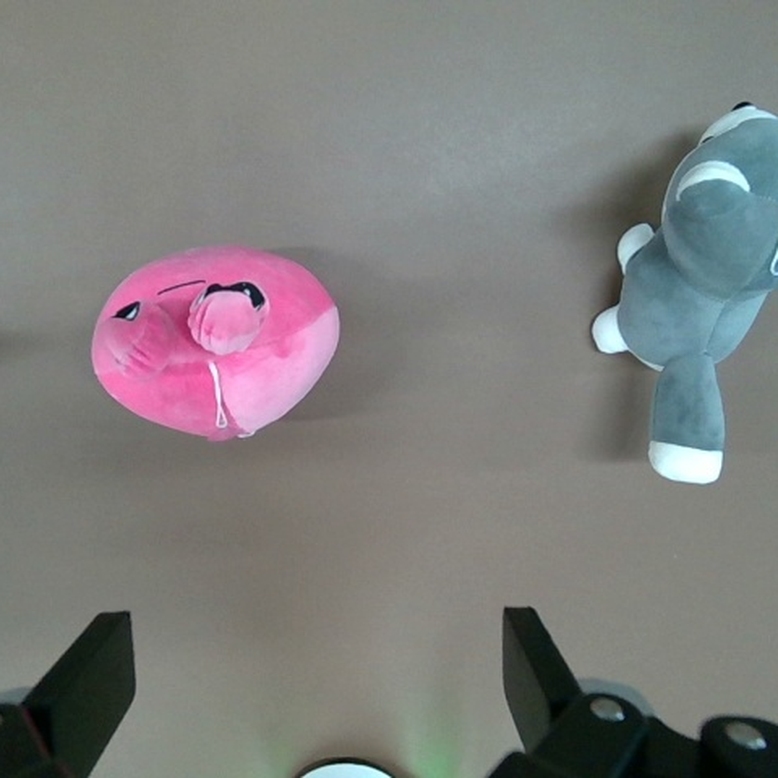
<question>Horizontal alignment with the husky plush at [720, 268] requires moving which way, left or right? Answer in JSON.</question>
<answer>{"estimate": "right"}</answer>
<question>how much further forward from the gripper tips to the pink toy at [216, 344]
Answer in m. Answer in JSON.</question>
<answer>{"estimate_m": 0.224}</answer>
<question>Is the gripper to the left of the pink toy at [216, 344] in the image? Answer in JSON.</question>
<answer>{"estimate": false}</answer>
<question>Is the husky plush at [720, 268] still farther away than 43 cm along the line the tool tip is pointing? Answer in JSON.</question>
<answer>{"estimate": false}</answer>
